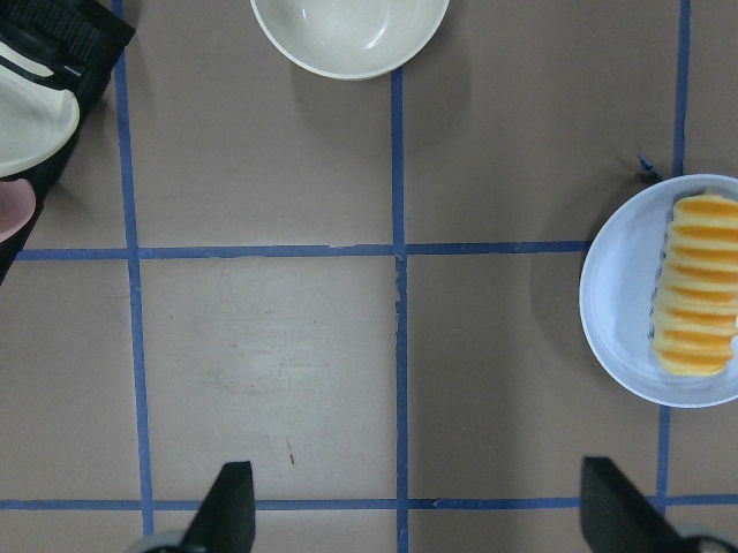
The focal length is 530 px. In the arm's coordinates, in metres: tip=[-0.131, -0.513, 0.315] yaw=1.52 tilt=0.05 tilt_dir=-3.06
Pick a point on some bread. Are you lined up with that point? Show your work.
Bread: at (695, 302)
Going straight down, the gripper lands at: (391, 319)
Gap right in the picture ≈ 0.245 m
Gap up in the picture ≈ 0.016 m
Picture right, in the arm's axes = (cos(yaw), sin(yaw)) = (cos(1.52), sin(1.52)) = (0.051, 0.999)
Picture up, in the arm's axes = (-sin(yaw), cos(yaw)) = (-0.999, 0.051)
Move = gap right × picture right + gap up × picture up = 0.245 × (0.051, 0.999) + 0.016 × (-0.999, 0.051) = (-0.003, 0.246) m
New position = tip + move = (-0.131, -0.513) + (-0.003, 0.246) = (-0.134, -0.267) m
Length of the move = √((-0.003)² + 0.246²) = 0.246 m
Lined up (within 0.02 m)? 0.246 ≥ 0.02, so no
